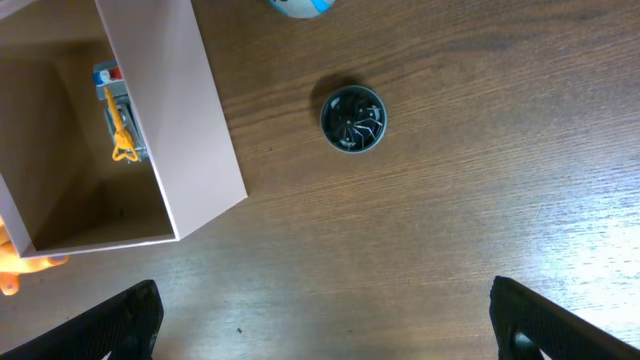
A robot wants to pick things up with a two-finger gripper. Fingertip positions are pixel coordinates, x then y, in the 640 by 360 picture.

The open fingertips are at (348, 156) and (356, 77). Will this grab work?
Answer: Yes

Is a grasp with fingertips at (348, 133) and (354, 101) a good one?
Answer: No

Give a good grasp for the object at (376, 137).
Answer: [[335, 78], [376, 157]]

